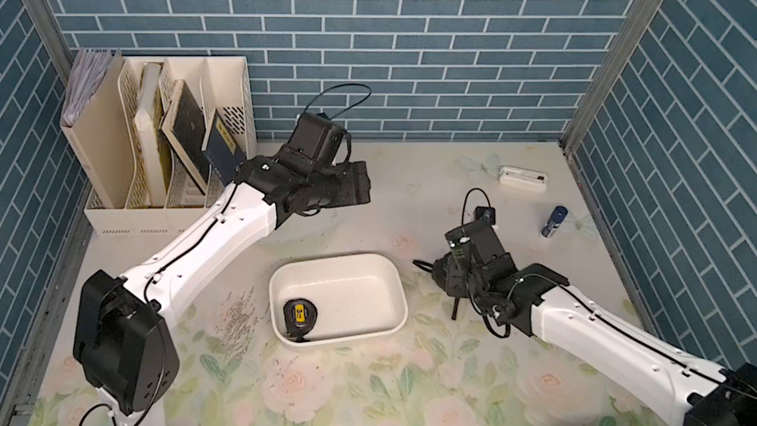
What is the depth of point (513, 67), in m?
1.10
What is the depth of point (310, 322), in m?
0.90
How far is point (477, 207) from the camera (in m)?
0.79
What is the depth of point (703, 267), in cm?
84.5
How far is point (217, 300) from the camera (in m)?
0.96
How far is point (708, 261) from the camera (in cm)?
83.6
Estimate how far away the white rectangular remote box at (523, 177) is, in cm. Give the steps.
Edges: (498, 173), (548, 181)
Actual size ≈ 11.8 cm
Apparent size = √((548 - 498)² + (181 - 173)²) = 51 px
Focal length ≈ 490 px
Distance from the camera = focal length × actual size / apparent size = 490 × 11.8 / 51 = 113.4 cm
